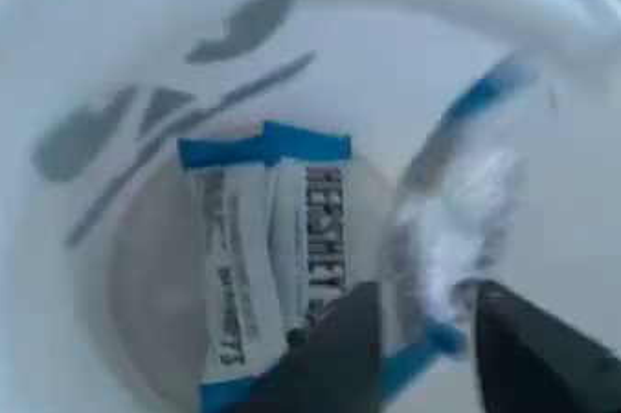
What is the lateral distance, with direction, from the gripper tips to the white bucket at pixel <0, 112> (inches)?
2.9 inches to the left
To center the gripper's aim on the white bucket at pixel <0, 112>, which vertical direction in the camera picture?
up
